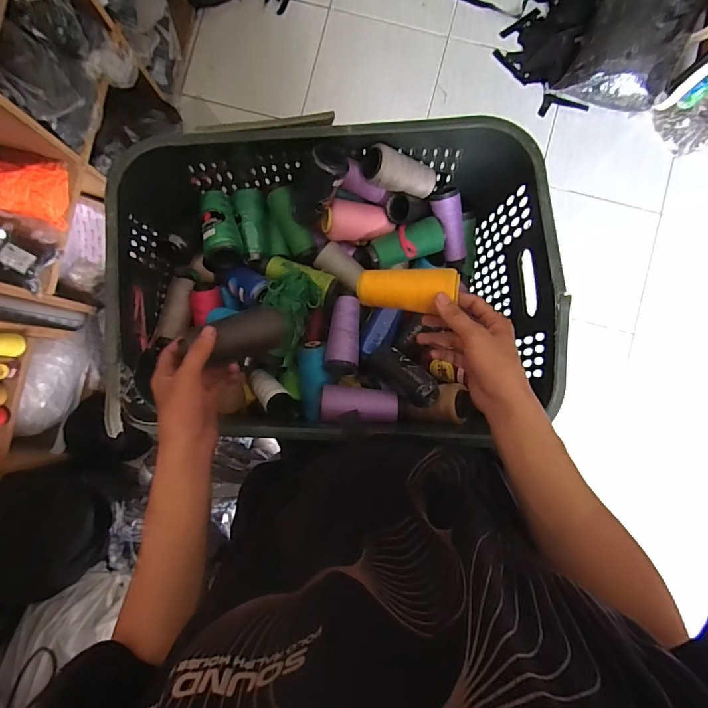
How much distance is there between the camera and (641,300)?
1.345 meters

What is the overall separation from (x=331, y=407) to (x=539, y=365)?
10.86 inches

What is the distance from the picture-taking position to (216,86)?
1393 mm

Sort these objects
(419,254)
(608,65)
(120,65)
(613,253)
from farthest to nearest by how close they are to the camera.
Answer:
(613,253)
(608,65)
(120,65)
(419,254)

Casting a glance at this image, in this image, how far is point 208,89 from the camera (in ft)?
4.551

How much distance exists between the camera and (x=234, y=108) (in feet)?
4.671

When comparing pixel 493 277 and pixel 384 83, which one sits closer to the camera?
pixel 493 277

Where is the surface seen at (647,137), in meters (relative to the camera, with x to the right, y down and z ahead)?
(0.904, -0.667, 1.336)

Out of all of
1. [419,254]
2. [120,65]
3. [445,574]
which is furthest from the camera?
[120,65]

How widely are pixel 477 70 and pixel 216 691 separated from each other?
5.348ft

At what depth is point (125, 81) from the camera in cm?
101.0

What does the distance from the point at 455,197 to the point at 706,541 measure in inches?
58.98

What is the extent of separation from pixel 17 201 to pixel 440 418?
3.505 feet

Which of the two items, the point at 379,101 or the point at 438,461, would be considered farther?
the point at 379,101

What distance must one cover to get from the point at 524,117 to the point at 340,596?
152.2 cm

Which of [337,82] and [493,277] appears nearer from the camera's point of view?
[493,277]

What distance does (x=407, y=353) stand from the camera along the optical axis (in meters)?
0.637

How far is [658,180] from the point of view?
135.1 centimetres

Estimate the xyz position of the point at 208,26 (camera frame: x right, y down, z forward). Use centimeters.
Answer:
(-45.6, -102.6, 135.9)

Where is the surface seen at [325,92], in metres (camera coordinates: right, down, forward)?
(-0.092, -0.834, 1.385)

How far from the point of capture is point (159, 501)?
39.0 cm

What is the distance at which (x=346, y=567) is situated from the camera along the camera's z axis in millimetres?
283

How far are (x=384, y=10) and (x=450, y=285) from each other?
54.31 inches
